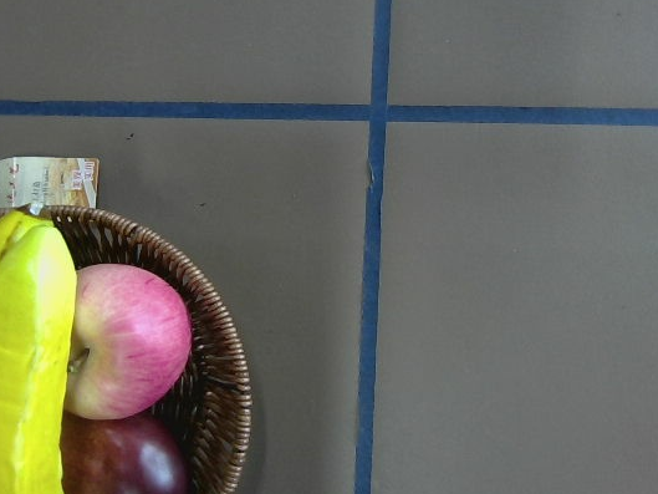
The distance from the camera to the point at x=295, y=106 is 36.2 centimetres.
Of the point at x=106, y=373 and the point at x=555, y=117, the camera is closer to the point at x=106, y=373.
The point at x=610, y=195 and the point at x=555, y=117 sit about 5.7 centimetres from each other.
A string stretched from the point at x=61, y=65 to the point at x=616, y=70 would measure 34.9 centimetres.
